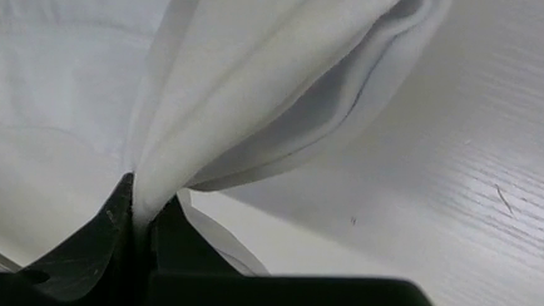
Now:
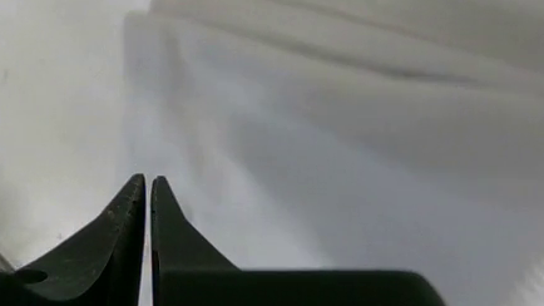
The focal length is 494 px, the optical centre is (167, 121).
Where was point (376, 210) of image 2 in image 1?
out of view
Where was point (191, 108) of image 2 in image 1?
out of view
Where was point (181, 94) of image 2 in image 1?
out of view
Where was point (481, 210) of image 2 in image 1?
out of view
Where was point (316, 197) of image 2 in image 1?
out of view
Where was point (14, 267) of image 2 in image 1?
out of view
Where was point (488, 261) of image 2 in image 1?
out of view
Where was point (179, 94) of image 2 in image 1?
out of view
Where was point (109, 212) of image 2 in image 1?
on the gripper
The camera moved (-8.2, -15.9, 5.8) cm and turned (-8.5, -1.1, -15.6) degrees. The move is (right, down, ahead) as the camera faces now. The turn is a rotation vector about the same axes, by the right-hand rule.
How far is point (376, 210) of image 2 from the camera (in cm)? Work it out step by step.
Match in image 1: out of view, so can't triangulate
Depth ≈ 20.5 cm
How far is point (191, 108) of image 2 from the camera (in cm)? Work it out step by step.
Match in image 1: out of view, so can't triangulate
Depth ≈ 23.8 cm
